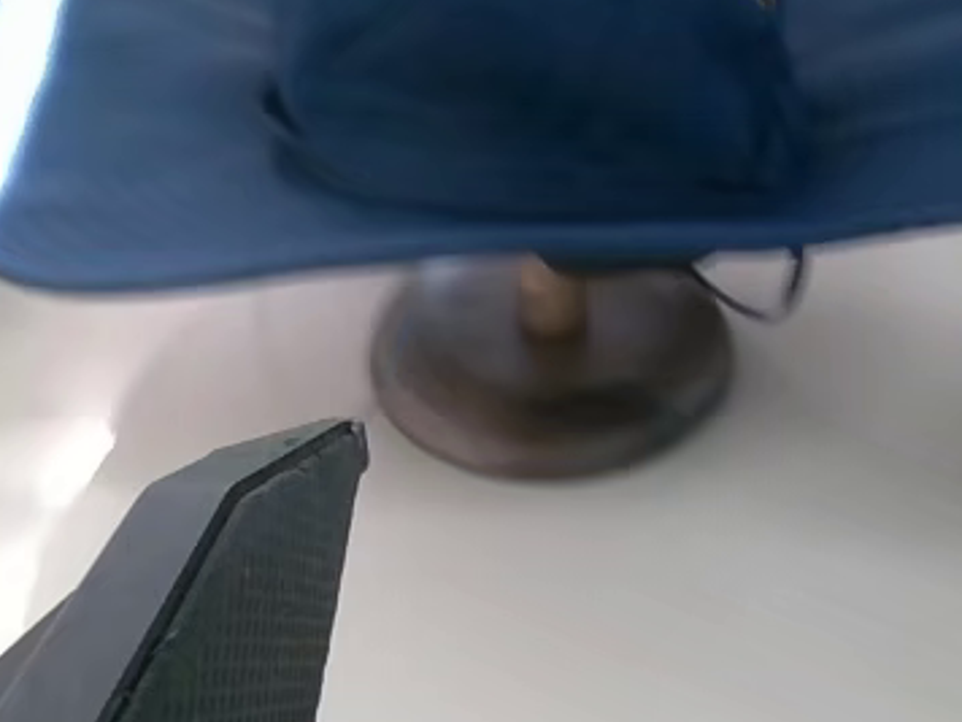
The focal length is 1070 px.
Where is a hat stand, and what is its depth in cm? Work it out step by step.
Location: (525, 371)
Edges: (371, 367), (730, 367)
Size in the image = 730 - 371 = 359 px
Real size: about 13.7 cm
Distance from the camera = focal length * real size / size in the image = 1070 * 13.7 / 359 = 40.8 cm
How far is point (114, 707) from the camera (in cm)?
6.0
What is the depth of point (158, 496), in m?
0.08
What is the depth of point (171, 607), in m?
0.07
